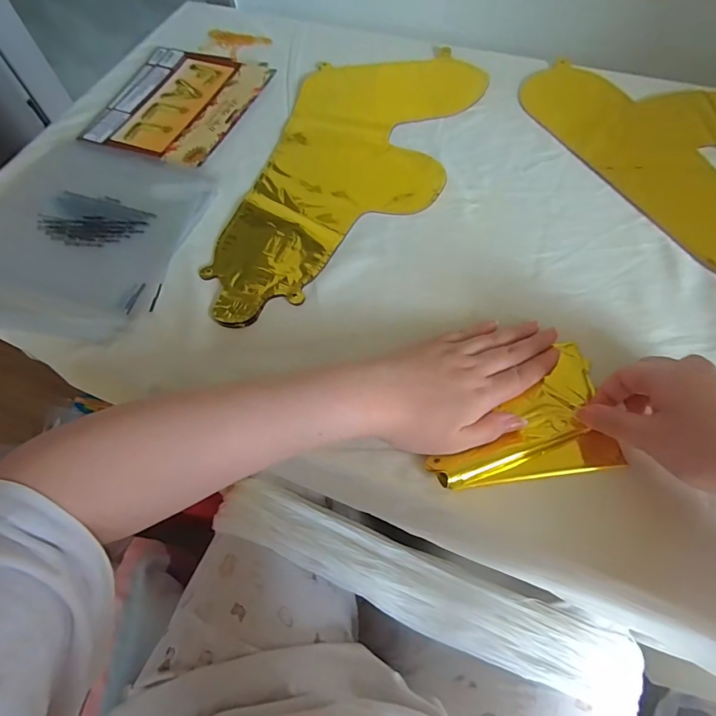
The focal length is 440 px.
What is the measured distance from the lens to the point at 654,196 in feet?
1.46

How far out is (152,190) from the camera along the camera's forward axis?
0.46 meters

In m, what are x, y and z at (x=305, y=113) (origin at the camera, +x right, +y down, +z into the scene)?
(-0.063, -0.293, 0.530)

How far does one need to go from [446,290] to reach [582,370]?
0.13 m

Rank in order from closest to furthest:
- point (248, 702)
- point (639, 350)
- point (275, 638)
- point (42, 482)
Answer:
point (42, 482) → point (639, 350) → point (248, 702) → point (275, 638)

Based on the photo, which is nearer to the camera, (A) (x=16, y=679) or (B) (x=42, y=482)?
(A) (x=16, y=679)

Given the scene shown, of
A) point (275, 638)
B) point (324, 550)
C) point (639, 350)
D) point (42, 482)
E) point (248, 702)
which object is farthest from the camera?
point (324, 550)

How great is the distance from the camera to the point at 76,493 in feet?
0.89

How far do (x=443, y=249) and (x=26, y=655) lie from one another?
1.341ft

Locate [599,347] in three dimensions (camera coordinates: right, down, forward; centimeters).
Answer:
(19.9, -0.9, 36.5)

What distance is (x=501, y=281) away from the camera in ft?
1.33

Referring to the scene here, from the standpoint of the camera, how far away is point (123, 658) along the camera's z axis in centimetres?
52.5

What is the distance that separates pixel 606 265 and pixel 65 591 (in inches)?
18.50

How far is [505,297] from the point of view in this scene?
0.40m

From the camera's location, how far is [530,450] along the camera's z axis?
32.8 centimetres

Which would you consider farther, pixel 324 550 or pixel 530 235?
pixel 324 550

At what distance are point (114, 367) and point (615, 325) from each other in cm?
42.5

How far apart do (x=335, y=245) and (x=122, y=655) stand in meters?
0.54

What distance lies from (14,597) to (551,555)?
35.4cm

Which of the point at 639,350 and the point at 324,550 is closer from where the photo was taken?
the point at 639,350

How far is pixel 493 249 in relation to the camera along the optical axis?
1.388 ft

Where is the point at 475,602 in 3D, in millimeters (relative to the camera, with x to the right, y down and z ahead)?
(125, 261, 473)

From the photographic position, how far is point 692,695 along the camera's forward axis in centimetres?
68.7
